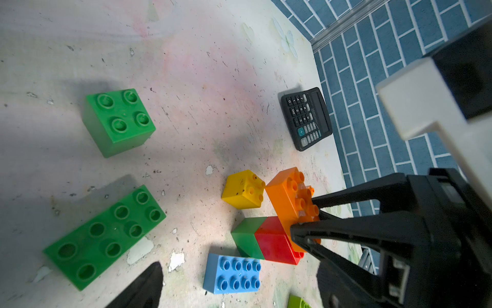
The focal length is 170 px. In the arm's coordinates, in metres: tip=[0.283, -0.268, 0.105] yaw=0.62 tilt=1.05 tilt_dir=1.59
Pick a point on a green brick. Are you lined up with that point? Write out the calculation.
Green brick: pixel (246, 240)
Spot straight below the gripper: (168, 249)
Error right in the image ~ 0.078 m
Error up in the image ~ 0.004 m
Image right, in the arm's axes = (cos(yaw), sin(yaw)) = (cos(0.62), sin(0.62)) = (0.814, 0.581)
Image up, in the arm's axes = (-sin(yaw), cos(yaw)) = (-0.581, 0.814)
Move = error right * image right + error up * image up = 0.078 * (0.814, 0.581) + 0.004 * (-0.581, 0.814) = (0.061, 0.049) m
Goal = tip + move = (0.283, -0.268) + (0.061, 0.049) = (0.344, -0.219) m
Distance to move = sqrt(0.061**2 + 0.049**2) = 0.078 m
Lined up (within 0.02 m)? 0.078 >= 0.02, so no
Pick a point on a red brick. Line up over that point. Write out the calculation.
Red brick: pixel (277, 240)
Spot straight below the gripper: (168, 249)
Error right in the image ~ 0.075 m
Error up in the image ~ 0.007 m
Image right, in the arm's axes = (cos(yaw), sin(yaw)) = (cos(0.62), sin(0.62)) = (0.814, 0.581)
Image up, in the arm's axes = (-sin(yaw), cos(yaw)) = (-0.581, 0.814)
Move = error right * image right + error up * image up = 0.075 * (0.814, 0.581) + 0.007 * (-0.581, 0.814) = (0.057, 0.049) m
Goal = tip + move = (0.283, -0.268) + (0.057, 0.049) = (0.340, -0.219) m
Distance to move = sqrt(0.057**2 + 0.049**2) = 0.075 m
Lined up to begin with (within 0.02 m)? 0.075 >= 0.02, so no
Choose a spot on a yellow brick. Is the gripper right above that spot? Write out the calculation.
Yellow brick: pixel (243, 190)
Spot straight below the gripper: (168, 249)
Error right in the image ~ 0.059 m
Error up in the image ~ 0.053 m
Image right, in the arm's axes = (cos(yaw), sin(yaw)) = (cos(0.62), sin(0.62)) = (0.814, 0.581)
Image up, in the arm's axes = (-sin(yaw), cos(yaw)) = (-0.581, 0.814)
Move = error right * image right + error up * image up = 0.059 * (0.814, 0.581) + 0.053 * (-0.581, 0.814) = (0.017, 0.077) m
Goal = tip + move = (0.283, -0.268) + (0.017, 0.077) = (0.300, -0.191) m
Distance to move = sqrt(0.017**2 + 0.077**2) = 0.079 m
Lined up (within 0.02 m)? 0.079 >= 0.02, so no
